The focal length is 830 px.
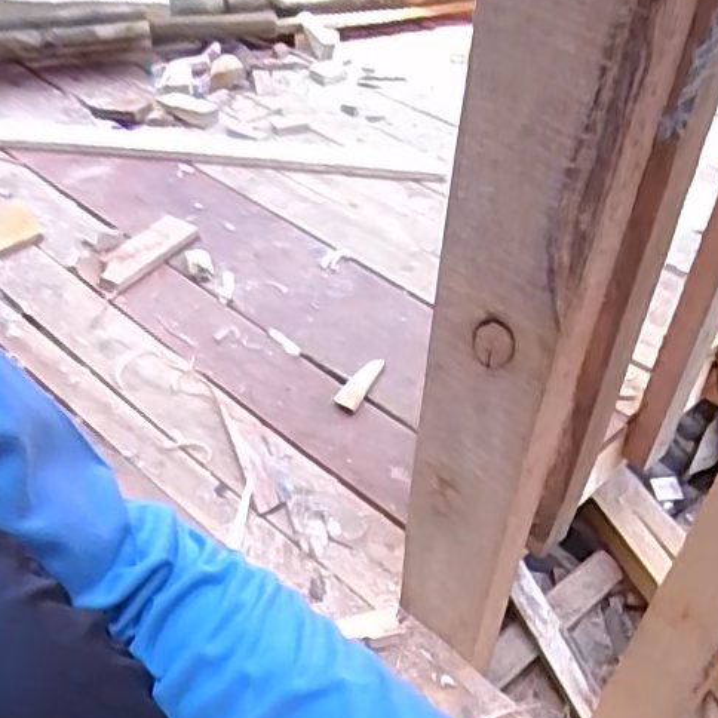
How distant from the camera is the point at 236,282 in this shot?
118.3 cm

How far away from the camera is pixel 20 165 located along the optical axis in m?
1.47

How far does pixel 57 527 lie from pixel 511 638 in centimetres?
90.1

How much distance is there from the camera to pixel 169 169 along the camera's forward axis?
145.3cm

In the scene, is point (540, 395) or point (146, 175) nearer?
point (540, 395)

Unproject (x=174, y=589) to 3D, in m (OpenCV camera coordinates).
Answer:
(-0.079, 0.098, 0.340)

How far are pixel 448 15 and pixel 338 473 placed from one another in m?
1.32

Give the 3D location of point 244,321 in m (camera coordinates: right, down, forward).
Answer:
(-0.152, -0.046, 1.108)

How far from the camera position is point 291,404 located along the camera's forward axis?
98.9 centimetres

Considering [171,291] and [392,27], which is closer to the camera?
[171,291]

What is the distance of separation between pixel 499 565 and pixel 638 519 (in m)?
0.65

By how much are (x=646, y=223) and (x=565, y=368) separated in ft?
0.65

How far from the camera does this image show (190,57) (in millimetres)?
1766

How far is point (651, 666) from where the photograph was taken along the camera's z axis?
52.9 centimetres

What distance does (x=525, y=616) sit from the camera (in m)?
1.08

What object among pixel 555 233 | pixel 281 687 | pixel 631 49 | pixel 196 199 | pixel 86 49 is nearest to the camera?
pixel 281 687

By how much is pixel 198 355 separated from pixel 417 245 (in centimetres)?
38.6

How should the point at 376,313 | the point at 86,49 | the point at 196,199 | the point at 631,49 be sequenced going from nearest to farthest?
the point at 631,49 < the point at 376,313 < the point at 196,199 < the point at 86,49

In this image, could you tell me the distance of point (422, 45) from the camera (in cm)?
178.5

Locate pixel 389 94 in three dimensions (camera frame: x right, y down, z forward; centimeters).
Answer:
(6.0, -52.0, 175.0)

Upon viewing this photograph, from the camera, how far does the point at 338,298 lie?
3.814ft

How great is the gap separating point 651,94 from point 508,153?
0.08m

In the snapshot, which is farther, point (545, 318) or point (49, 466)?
point (545, 318)
